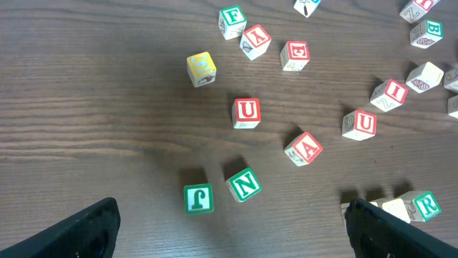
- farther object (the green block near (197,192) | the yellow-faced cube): the yellow-faced cube
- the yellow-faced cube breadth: 3.5 centimeters
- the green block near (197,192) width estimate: 2.9 centimeters
